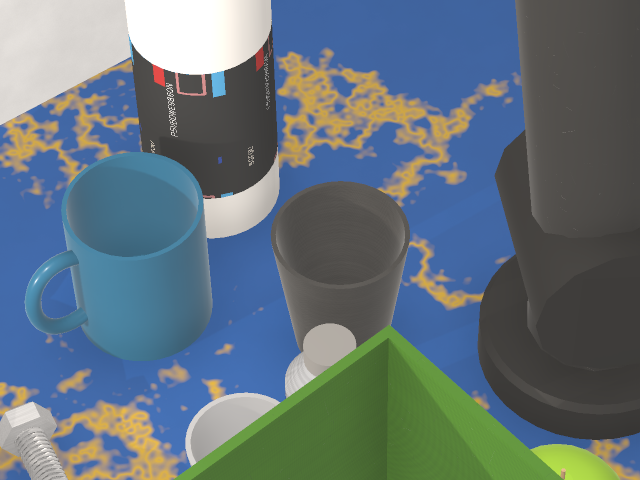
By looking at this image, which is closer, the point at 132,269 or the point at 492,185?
the point at 132,269

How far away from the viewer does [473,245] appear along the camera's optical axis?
4.715ft

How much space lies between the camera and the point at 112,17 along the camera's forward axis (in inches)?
66.49

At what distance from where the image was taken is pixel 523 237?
1.275 meters

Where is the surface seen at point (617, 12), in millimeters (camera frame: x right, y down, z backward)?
(147, -112, -1092)

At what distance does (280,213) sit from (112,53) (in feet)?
1.418

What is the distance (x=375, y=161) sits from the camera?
58.44 inches

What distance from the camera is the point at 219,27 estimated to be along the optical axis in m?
1.297

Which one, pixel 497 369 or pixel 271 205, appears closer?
pixel 497 369

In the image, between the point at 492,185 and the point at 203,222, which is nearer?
the point at 203,222

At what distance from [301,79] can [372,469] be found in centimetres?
36.4

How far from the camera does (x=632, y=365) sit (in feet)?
4.369

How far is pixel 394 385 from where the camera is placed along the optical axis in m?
1.207

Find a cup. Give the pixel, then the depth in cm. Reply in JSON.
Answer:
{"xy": [340, 253], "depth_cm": 138.0}

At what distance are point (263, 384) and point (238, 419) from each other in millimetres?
91

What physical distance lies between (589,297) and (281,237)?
20.0 cm

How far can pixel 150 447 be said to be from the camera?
4.403 feet

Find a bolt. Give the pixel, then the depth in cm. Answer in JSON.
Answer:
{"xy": [32, 440], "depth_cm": 131.8}

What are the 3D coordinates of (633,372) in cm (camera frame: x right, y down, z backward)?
(18.8, 8.0, -132.8)
